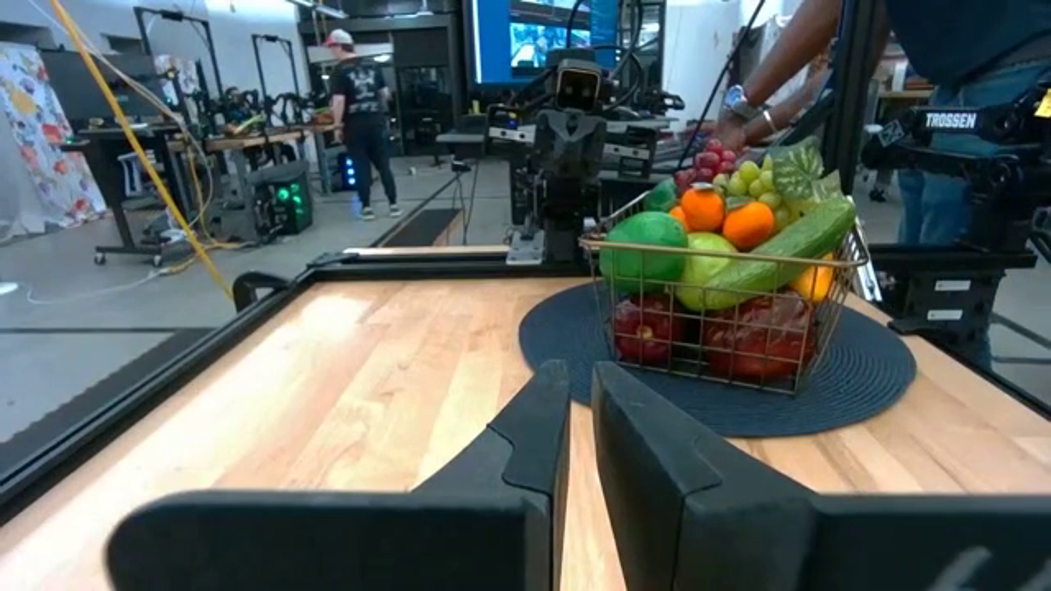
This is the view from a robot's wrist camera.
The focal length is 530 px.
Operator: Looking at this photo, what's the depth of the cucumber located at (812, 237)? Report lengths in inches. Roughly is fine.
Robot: 17
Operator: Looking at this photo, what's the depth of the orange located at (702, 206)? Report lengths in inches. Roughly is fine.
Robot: 19
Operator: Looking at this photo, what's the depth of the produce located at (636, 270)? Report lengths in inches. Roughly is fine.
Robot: 17
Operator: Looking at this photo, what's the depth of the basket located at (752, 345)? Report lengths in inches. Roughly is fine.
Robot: 17
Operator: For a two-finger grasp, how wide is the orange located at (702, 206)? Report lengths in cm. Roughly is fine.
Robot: 4
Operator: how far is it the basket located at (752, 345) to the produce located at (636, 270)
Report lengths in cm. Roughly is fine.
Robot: 11
